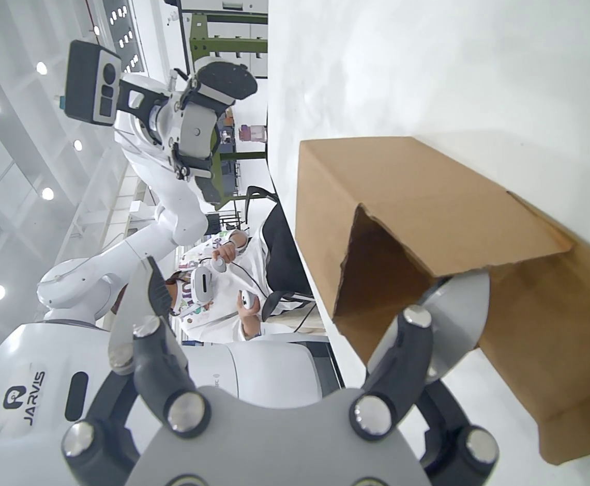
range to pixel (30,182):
148.8 inches
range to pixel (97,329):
17.1 inches
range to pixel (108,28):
199.2 inches
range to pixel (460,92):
5.0 inches
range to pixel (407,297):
6.2 inches
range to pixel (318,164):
5.0 inches
